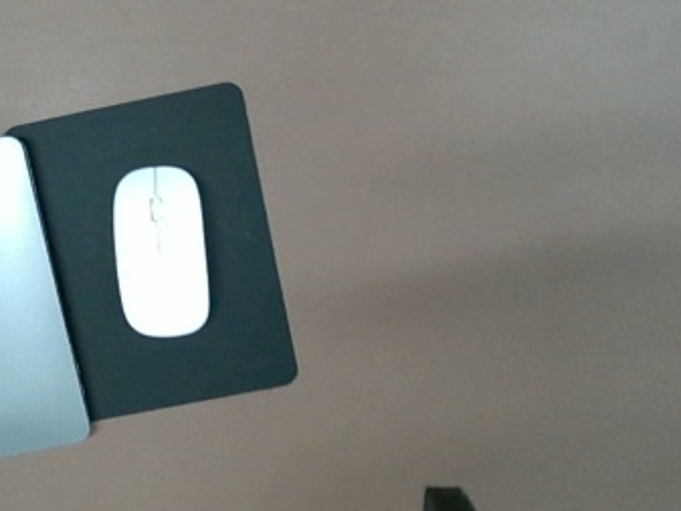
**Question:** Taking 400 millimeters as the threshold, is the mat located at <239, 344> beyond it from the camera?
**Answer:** yep

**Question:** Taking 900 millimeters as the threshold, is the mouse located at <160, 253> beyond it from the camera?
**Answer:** nope

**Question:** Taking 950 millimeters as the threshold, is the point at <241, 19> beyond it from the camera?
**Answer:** nope

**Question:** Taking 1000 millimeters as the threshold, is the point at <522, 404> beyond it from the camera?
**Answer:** nope

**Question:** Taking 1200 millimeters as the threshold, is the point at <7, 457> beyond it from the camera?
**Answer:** nope

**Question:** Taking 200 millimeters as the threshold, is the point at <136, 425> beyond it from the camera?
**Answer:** yep

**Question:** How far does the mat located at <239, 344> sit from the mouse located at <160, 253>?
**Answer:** They're about 85 millimeters apart.

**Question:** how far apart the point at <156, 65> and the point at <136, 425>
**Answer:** Somewhere around 245 millimeters.

